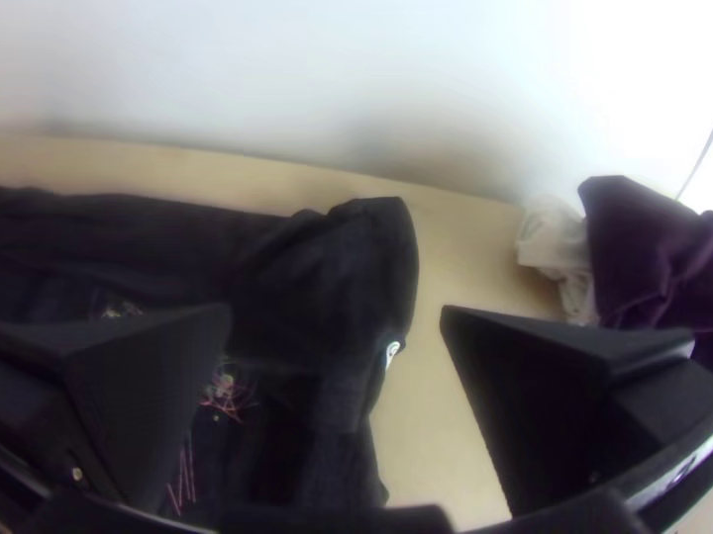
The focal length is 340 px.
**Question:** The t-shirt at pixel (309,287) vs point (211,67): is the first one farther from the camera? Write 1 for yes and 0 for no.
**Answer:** 0

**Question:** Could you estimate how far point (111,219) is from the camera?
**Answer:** ~27.1 cm

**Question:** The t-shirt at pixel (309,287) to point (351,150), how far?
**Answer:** ~32.9 cm

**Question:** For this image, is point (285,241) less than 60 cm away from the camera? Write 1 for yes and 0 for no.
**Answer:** 1

